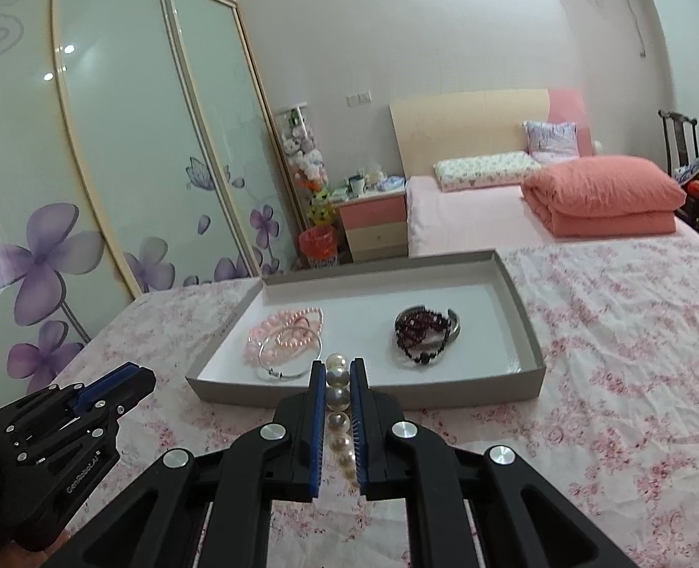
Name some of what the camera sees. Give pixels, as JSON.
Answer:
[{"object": "white pearl bracelet", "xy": [339, 409]}]

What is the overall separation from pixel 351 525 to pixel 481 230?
1.233 m

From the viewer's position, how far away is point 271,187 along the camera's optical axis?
82.39 inches

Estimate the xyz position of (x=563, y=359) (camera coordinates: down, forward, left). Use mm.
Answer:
(65, 227, -189)

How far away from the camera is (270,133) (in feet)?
6.898

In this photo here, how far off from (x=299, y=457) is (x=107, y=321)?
1.079m

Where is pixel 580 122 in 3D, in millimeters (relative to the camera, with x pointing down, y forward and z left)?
(-1159, 1594, -1664)

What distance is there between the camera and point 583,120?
1.579 meters

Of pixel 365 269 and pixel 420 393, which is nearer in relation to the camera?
pixel 420 393

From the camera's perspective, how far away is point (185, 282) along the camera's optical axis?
4.151ft

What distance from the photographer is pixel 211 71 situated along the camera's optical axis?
1.434 meters

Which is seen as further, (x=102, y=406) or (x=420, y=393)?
(x=420, y=393)

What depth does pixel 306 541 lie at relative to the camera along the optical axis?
15.3 centimetres

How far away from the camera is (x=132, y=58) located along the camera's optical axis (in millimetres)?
882

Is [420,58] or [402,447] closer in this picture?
[402,447]

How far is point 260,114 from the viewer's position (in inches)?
79.08

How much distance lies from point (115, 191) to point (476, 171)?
1790 mm

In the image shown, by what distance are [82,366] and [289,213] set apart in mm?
2037
